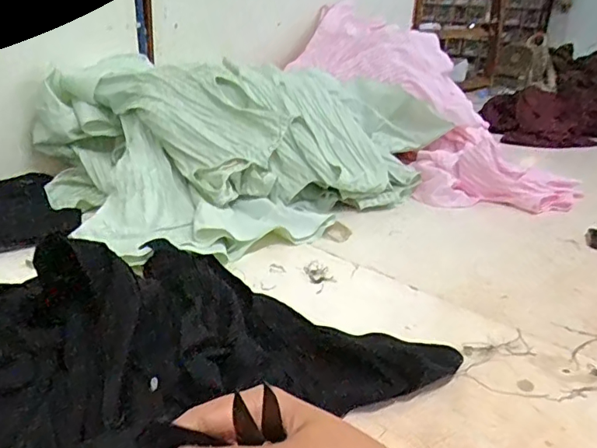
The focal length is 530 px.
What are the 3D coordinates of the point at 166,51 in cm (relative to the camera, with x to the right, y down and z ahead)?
(-33.7, -44.1, 135.0)

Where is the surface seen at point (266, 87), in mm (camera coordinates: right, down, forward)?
(-69, -293, 1134)

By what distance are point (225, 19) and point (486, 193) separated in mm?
816

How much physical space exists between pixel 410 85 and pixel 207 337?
1.01m

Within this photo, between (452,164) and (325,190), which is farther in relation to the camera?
(452,164)

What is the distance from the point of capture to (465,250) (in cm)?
88.8

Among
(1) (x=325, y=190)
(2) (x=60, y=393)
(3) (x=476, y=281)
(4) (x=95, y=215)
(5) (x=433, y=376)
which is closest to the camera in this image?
(2) (x=60, y=393)

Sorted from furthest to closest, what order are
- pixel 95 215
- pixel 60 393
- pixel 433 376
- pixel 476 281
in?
1. pixel 95 215
2. pixel 476 281
3. pixel 433 376
4. pixel 60 393

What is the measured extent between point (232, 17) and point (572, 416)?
1242mm

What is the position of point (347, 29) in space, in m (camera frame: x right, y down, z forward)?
(0.148, -0.584, 1.581)

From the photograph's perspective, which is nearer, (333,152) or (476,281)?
(476,281)

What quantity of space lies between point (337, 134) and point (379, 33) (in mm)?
464

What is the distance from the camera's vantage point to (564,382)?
24.31 inches

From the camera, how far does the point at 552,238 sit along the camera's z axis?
1.00m

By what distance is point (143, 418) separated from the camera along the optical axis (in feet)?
1.53

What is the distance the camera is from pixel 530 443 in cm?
53.0

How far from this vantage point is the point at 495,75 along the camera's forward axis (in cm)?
254.1

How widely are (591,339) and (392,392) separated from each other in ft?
1.07

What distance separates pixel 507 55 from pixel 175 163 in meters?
2.12

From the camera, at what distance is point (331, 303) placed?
30.26 inches

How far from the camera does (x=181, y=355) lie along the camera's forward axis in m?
0.52

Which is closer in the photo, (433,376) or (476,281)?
(433,376)

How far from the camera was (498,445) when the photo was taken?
531mm
